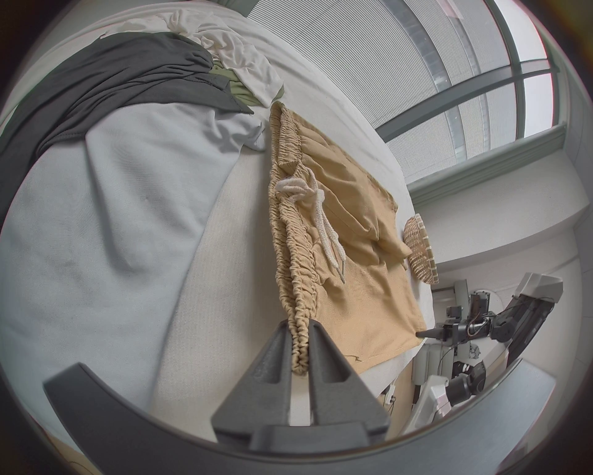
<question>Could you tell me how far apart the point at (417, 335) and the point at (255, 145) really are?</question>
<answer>I'd say 495 millimetres.</answer>
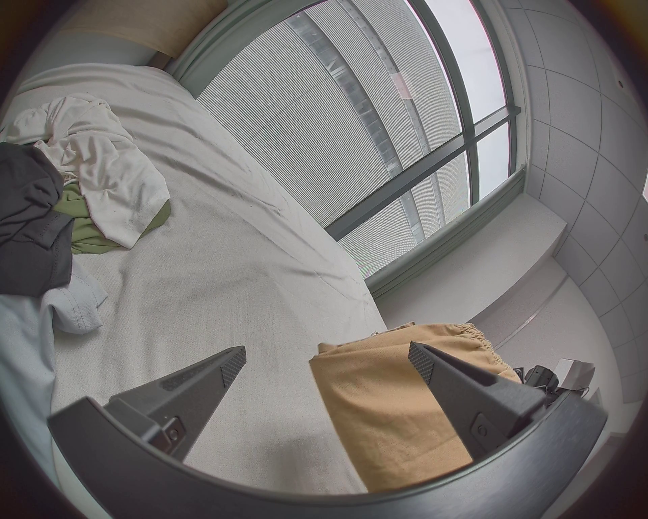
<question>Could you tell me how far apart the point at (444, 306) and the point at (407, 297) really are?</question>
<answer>I'd say 430 millimetres.</answer>
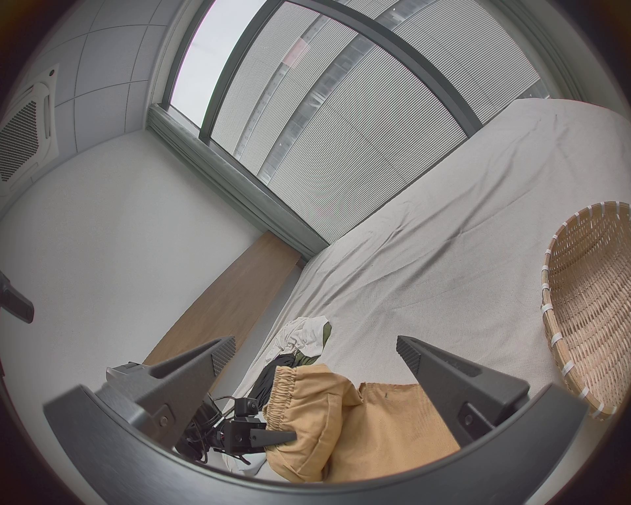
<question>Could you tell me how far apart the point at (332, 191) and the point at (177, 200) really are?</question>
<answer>I'd say 1289 millimetres.</answer>
